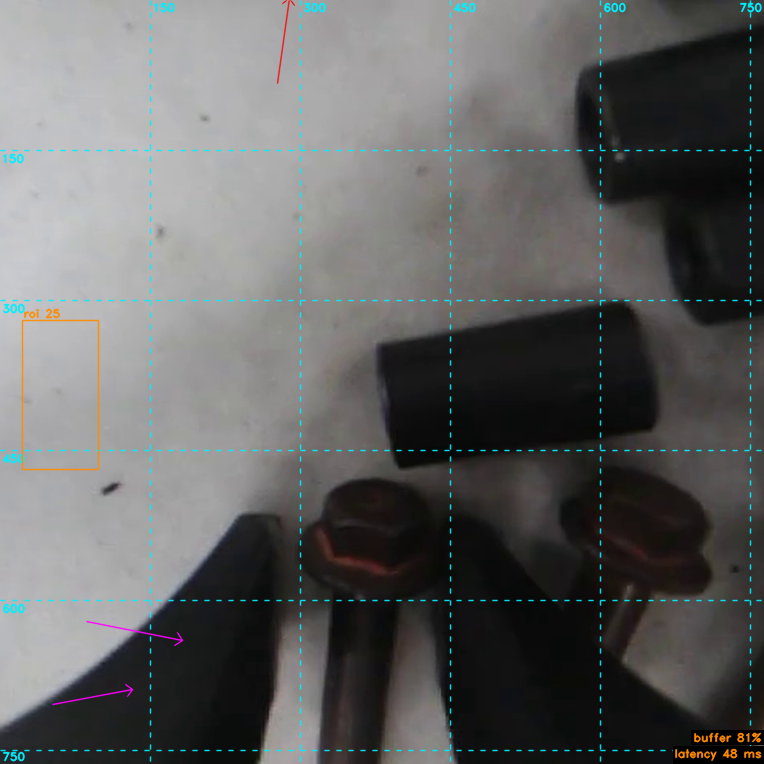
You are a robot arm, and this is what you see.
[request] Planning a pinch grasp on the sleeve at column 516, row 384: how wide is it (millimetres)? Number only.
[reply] 16
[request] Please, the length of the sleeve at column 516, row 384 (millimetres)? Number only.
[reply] 32
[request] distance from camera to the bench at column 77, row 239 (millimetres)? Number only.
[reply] 111
